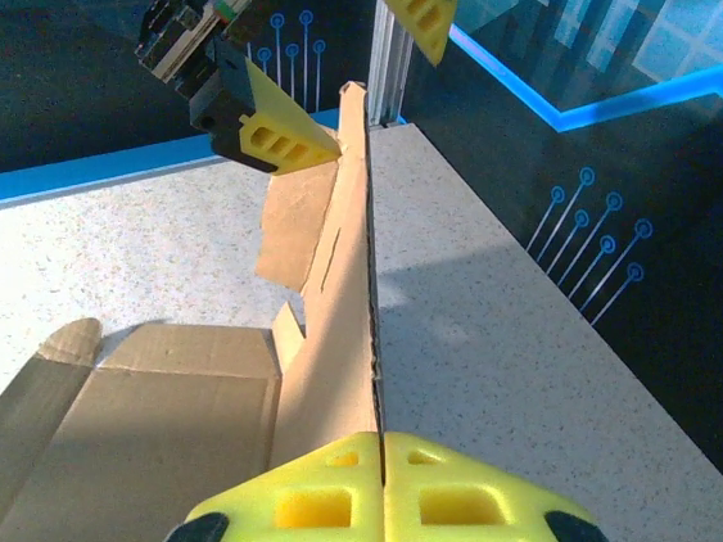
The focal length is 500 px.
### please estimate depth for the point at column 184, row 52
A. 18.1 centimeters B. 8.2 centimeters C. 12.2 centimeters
A. 18.1 centimeters

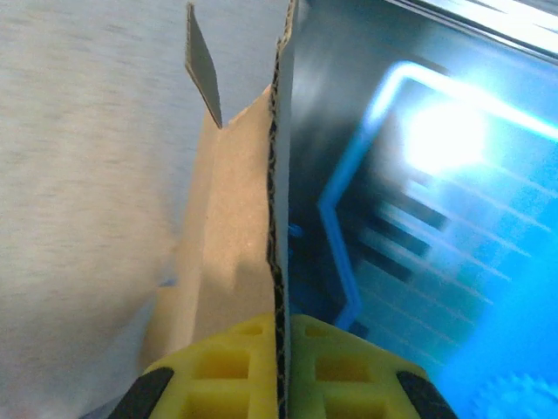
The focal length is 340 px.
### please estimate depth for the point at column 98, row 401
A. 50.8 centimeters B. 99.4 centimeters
A. 50.8 centimeters

